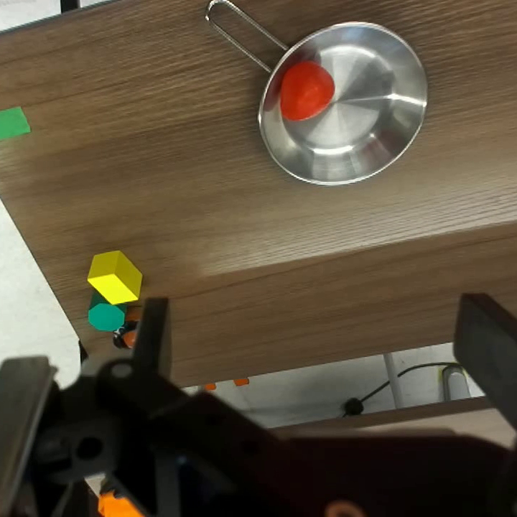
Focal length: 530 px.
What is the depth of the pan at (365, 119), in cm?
43.3
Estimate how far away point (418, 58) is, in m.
0.41
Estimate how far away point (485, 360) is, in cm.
14.5
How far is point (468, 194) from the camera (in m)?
0.50
